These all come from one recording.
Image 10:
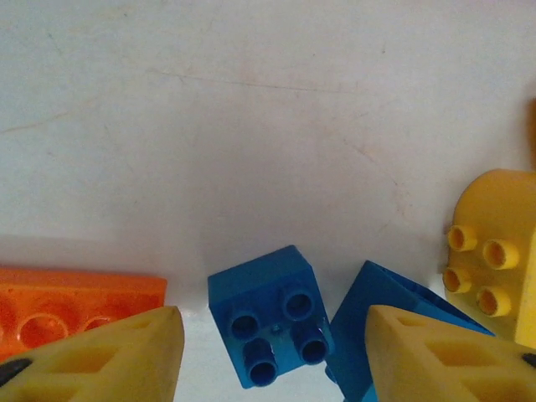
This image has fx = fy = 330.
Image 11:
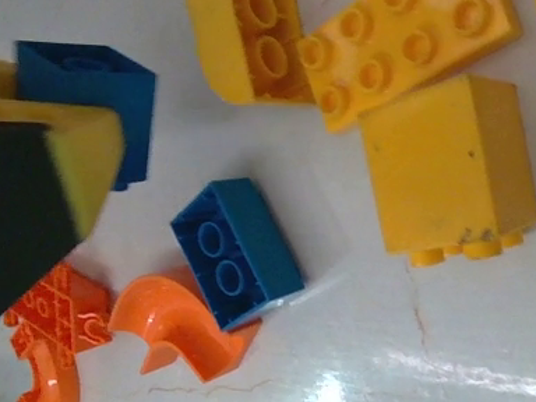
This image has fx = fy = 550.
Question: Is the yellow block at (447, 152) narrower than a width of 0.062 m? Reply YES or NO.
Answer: YES

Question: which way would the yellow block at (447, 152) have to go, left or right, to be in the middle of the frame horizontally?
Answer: left

